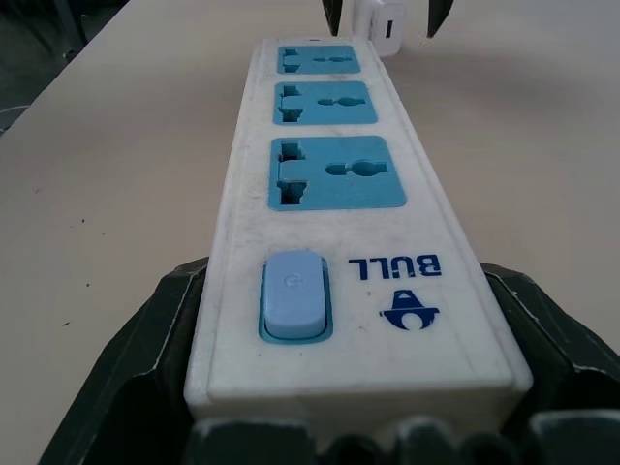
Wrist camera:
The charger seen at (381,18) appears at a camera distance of 25.9 cm.
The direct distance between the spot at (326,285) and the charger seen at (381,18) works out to 24.9 cm.
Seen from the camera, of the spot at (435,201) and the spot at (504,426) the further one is the spot at (435,201).
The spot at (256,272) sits 7.4 cm from the camera.
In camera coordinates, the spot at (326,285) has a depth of 7.1 cm.
